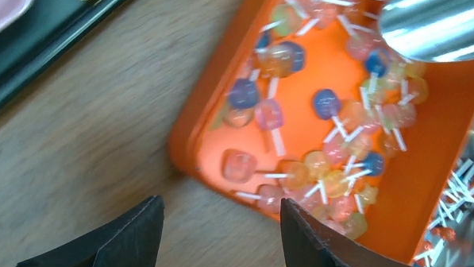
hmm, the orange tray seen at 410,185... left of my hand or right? right
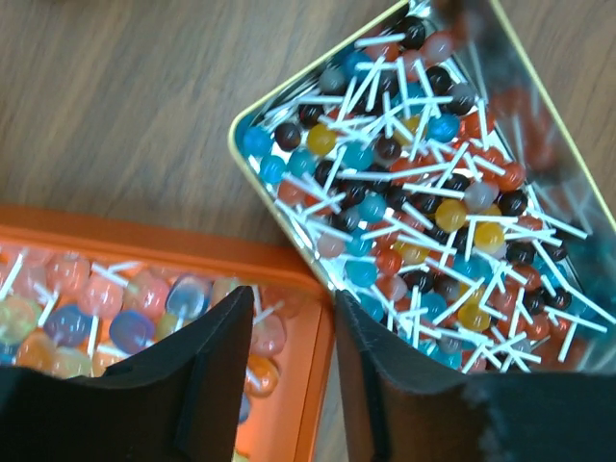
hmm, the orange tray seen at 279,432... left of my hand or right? left
